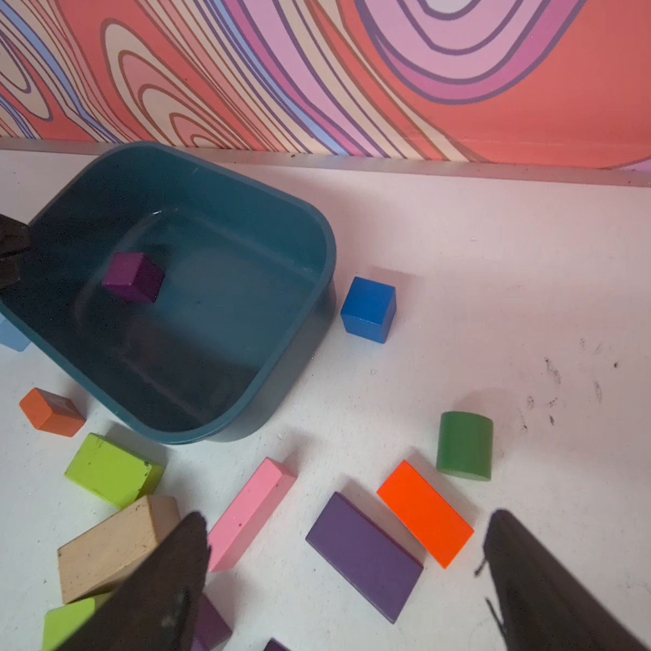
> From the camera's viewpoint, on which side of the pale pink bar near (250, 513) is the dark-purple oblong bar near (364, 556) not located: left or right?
left
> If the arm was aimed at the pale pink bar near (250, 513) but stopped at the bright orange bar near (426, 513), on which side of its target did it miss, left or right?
right
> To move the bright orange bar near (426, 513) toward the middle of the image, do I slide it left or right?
left
